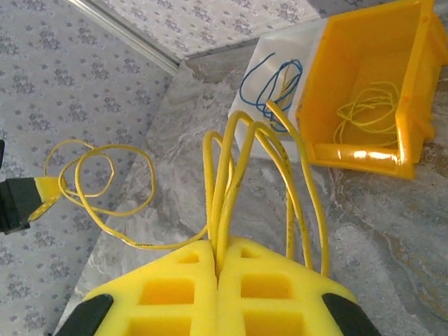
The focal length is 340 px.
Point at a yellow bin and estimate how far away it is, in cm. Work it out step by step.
Location: (394, 42)
Opposite edges: (354, 168), (393, 2)
Apparent size = sqrt((393 - 354)^2 + (168 - 2)^2) = 171 px
True size ≈ 18.3 cm
Depth = focal length * true size / apparent size = 340 * 18.3 / 171 = 36.4 cm
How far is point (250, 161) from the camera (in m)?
0.527
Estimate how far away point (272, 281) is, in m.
0.072
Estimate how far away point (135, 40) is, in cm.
86.4
